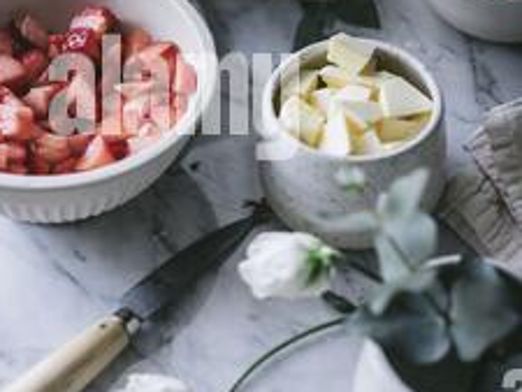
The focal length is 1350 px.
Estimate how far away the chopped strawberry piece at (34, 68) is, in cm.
113.0
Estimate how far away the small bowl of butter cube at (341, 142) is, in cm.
104.1
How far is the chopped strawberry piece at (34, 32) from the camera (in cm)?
115.9
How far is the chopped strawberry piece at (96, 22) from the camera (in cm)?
114.6
